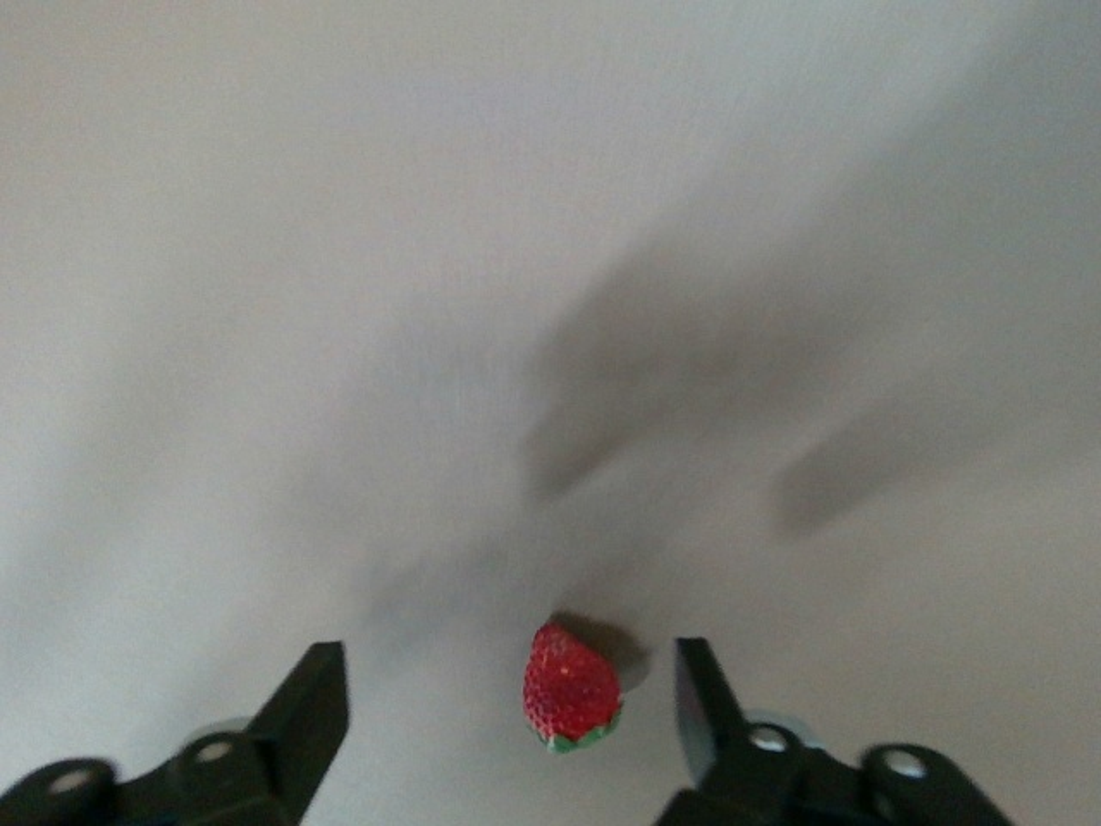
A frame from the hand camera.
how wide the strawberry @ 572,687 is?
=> 3.0 centimeters
